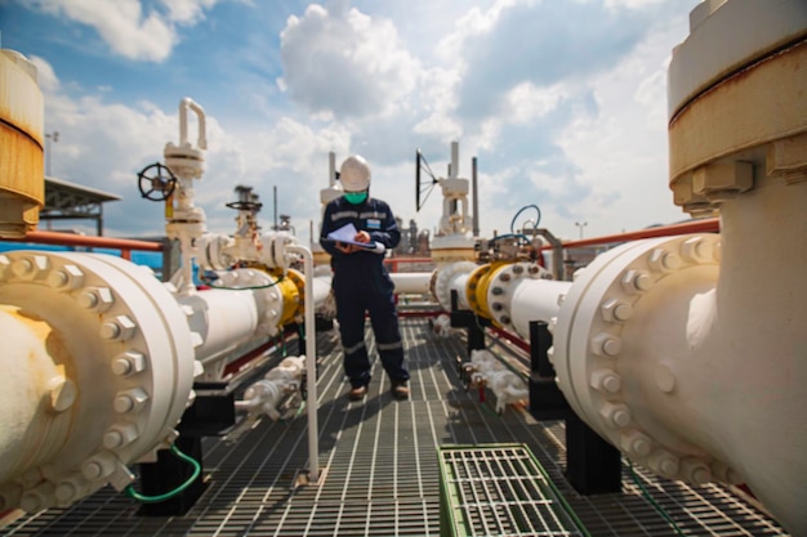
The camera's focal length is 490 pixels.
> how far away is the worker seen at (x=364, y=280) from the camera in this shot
11.6 feet
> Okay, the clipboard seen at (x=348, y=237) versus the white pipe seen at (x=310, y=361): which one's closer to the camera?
the white pipe
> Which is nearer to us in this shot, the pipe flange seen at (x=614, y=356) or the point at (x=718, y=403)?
the point at (x=718, y=403)
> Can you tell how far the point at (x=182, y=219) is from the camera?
9.2 feet
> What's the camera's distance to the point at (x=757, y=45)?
3.5 feet
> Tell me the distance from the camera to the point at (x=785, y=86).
3.4 feet
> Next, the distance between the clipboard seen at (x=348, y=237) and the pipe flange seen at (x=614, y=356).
6.3 feet
